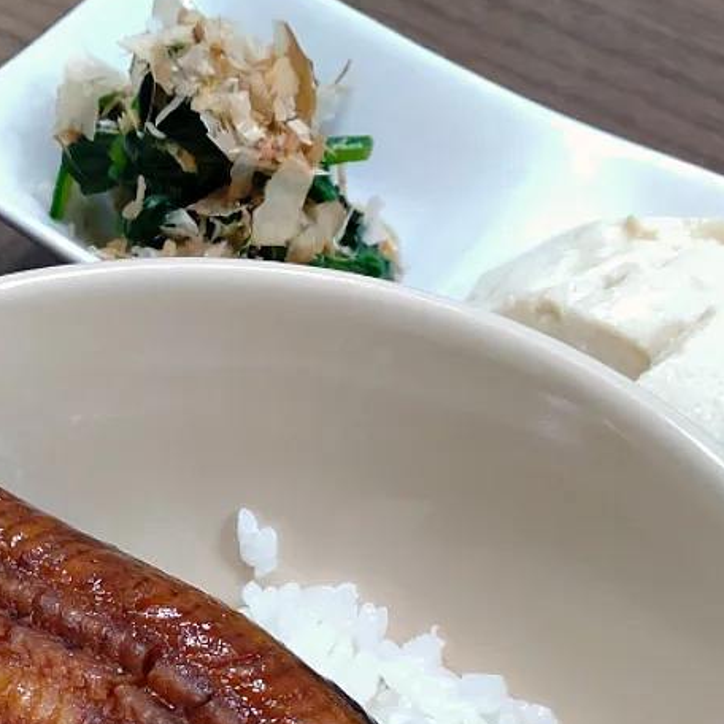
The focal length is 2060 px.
Q1. Depth estimate for the green leafy vegetable located at [211, 150], please.
A1. about 34.0 cm

Q2. The spot at pixel [318, 620] — depth?
A2. about 25.8 cm

Q3. Quick one: depth of the spot at pixel [381, 462]?
A3. about 25.9 cm

Q4. Give me the depth of the spot at pixel [542, 612].
A4. about 25.7 cm

Q5. Give me the direct distance from the green leafy vegetable located at [211, 150] to the spot at pixel [73, 102].
A5. about 2.5 cm

Q6. Calculate the distance from the spot at pixel [381, 462] to the spot at pixel [542, 612].
A6. about 2.7 cm

Q7. The spot at pixel [73, 102] is how far from the camera?
A7. about 34.4 cm

